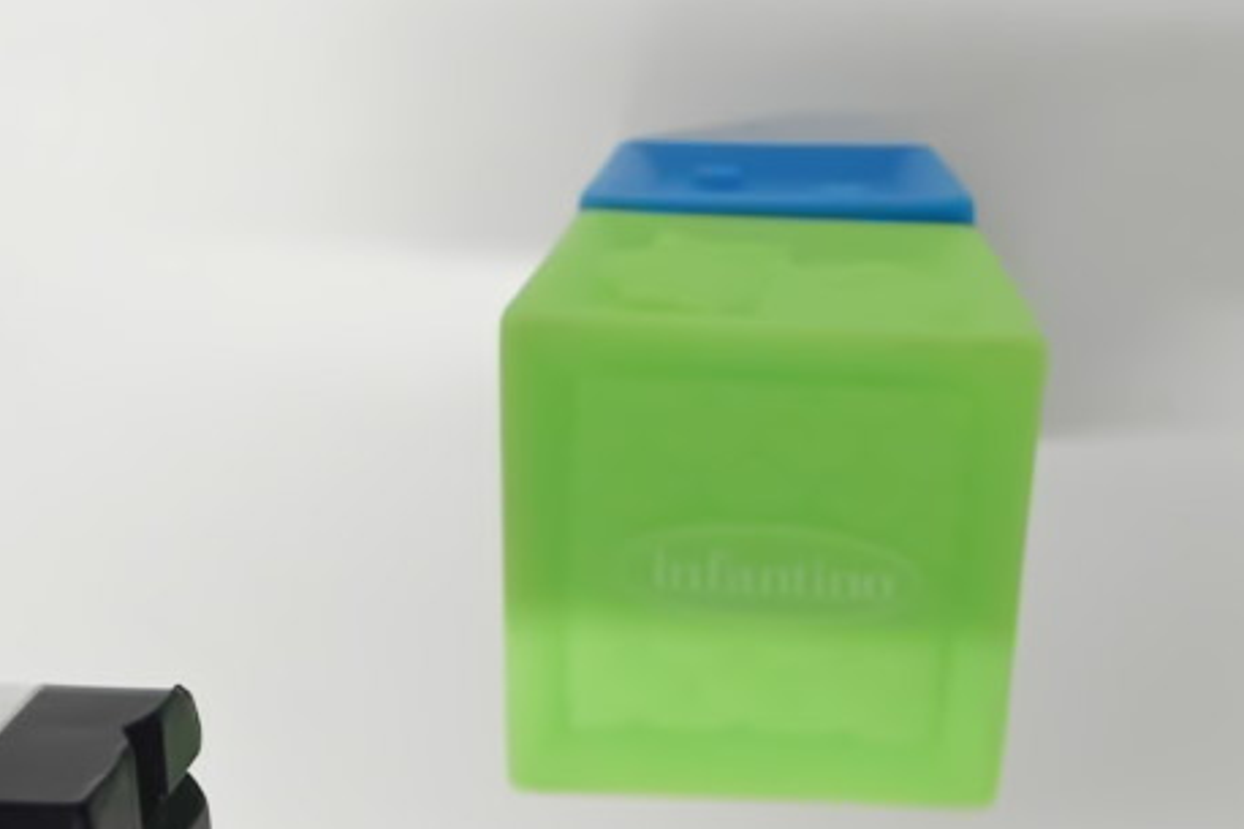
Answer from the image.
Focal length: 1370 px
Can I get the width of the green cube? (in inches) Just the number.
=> 2.1
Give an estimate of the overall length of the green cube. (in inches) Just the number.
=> 2.9
